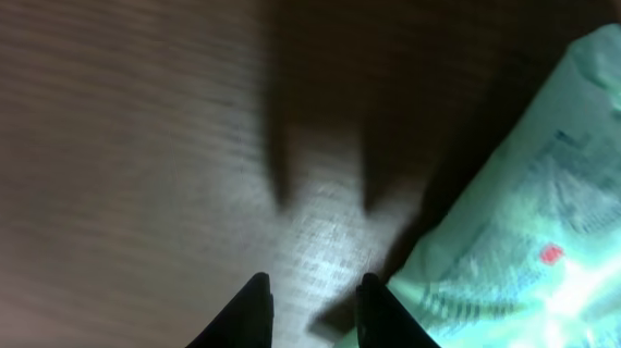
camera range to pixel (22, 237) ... 5 in
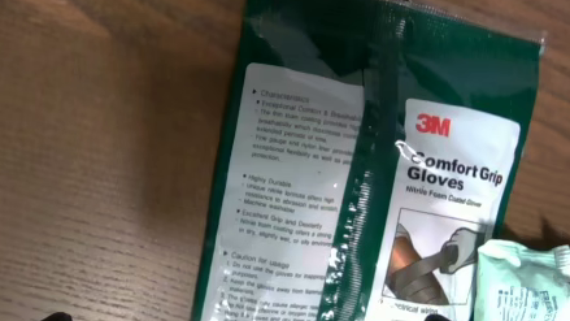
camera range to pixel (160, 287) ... 7 in
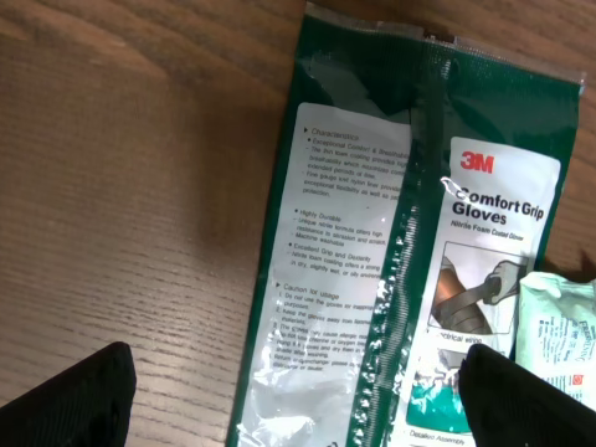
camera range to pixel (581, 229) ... 8 in
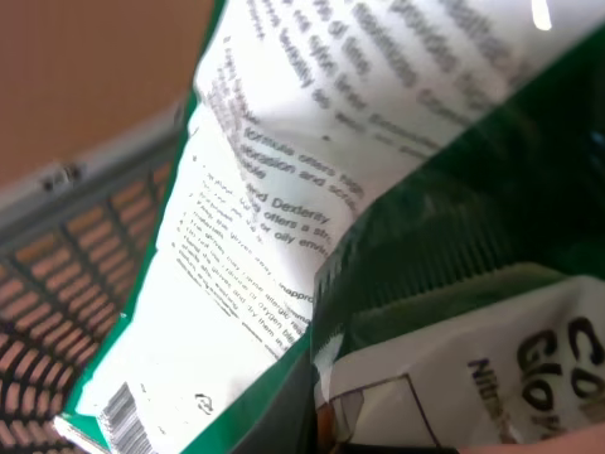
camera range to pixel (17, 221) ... 12 in
